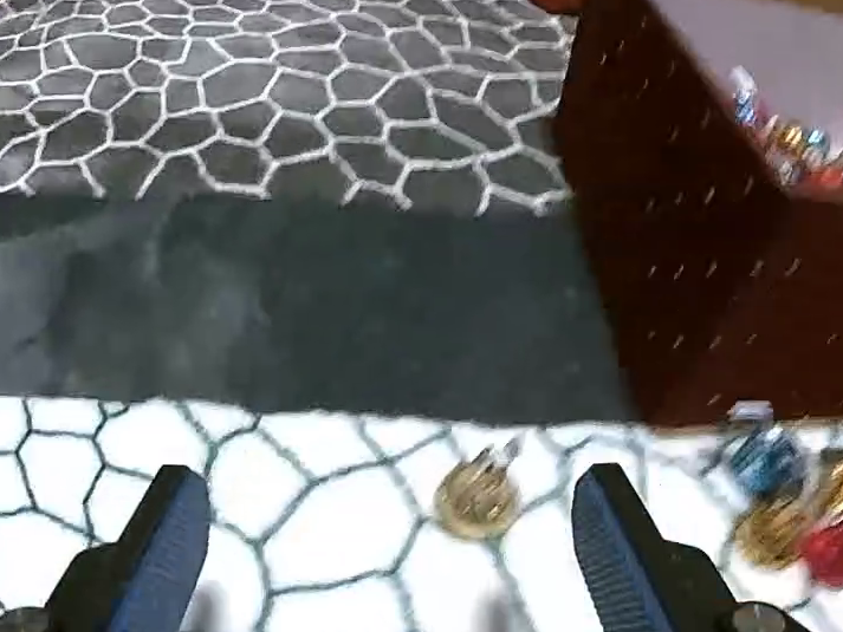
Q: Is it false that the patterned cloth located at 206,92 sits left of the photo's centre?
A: no
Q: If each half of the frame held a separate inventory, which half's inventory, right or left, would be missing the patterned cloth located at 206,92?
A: right
